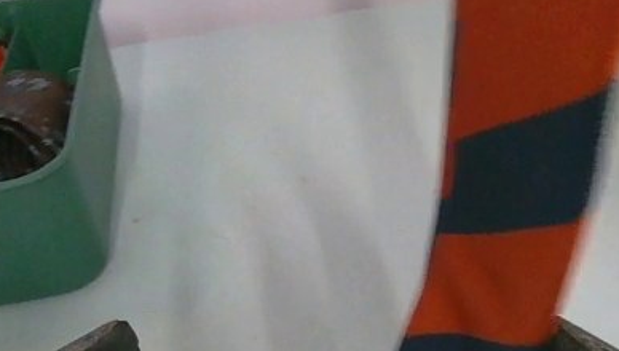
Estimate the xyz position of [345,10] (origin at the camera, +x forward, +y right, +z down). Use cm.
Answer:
(64.0, 3.3, -14.8)

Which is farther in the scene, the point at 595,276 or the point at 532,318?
the point at 595,276

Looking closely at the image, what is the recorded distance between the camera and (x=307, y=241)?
388 millimetres

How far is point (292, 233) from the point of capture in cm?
39.5

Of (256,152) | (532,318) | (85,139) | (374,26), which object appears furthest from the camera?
(374,26)

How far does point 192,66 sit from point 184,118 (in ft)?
0.259

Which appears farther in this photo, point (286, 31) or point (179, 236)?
point (286, 31)

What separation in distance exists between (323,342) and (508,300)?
0.223m

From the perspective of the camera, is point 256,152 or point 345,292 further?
point 256,152

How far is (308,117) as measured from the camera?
49.2 cm

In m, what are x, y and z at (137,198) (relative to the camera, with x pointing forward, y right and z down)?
(0.437, -0.107, 0.015)

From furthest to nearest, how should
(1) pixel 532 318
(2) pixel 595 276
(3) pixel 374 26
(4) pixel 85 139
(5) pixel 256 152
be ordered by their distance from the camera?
(3) pixel 374 26
(5) pixel 256 152
(4) pixel 85 139
(2) pixel 595 276
(1) pixel 532 318

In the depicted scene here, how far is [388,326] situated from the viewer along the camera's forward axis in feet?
1.084

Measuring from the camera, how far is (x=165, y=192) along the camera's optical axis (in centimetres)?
44.0

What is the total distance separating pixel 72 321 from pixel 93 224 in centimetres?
5.2

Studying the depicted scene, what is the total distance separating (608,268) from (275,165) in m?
0.213

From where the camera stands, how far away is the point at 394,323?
1.090 feet

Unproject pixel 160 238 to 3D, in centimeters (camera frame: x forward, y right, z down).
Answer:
(40.4, -8.7, 3.8)

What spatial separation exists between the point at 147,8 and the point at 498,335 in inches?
21.89

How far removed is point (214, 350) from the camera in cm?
33.2

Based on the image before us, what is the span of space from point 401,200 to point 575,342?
0.288m

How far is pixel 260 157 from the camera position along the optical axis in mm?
459

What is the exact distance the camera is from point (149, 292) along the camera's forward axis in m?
0.369
